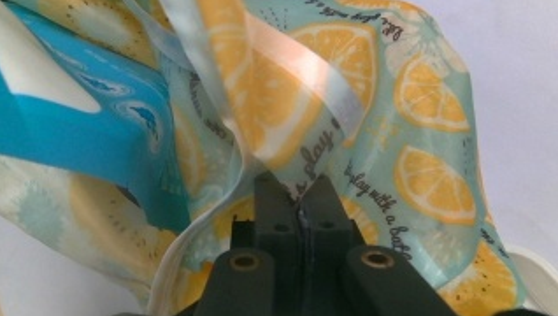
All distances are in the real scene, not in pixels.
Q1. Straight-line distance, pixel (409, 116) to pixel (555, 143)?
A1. 7.8 inches

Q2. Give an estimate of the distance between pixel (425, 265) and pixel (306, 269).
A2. 2.3 inches

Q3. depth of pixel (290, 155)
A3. 3.9 inches

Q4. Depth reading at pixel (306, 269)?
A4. 3.2 inches

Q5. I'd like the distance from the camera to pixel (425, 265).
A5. 4.8 inches

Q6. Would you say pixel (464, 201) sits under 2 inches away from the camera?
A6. nope

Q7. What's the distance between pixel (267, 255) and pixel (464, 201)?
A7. 3.1 inches

